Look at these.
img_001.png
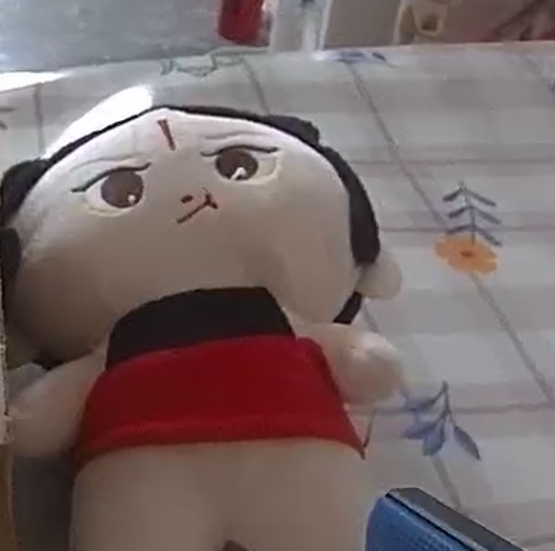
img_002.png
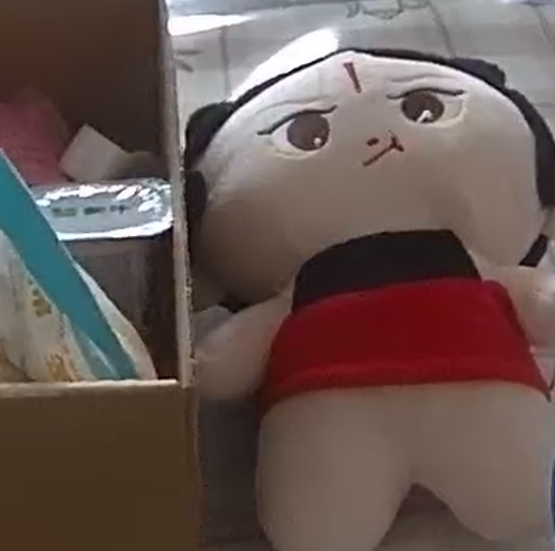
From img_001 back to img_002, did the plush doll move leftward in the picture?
no
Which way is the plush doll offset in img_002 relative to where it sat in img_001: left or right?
right
